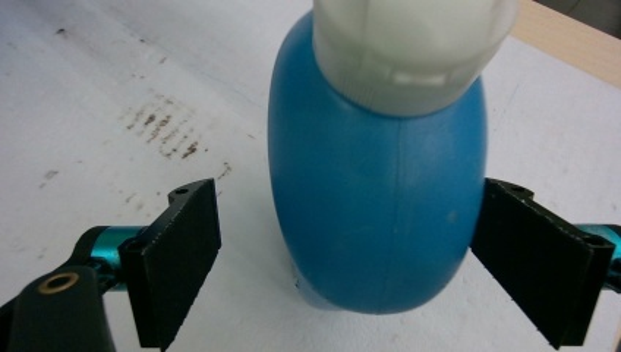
(1) Tell me: the blue bottle at x=374, y=213 or the spot at pixel x=549, y=321, which is nearer the camera? Not visible? Then just say n/a.
Solution: the spot at pixel x=549, y=321
(2) Estimate the camera's range to the spot at pixel x=393, y=201.
Solution: 8.0 cm
(3) Any idea how far the spot at pixel x=94, y=112 is from the spot at pixel x=227, y=115?
Solution: 10.8 cm
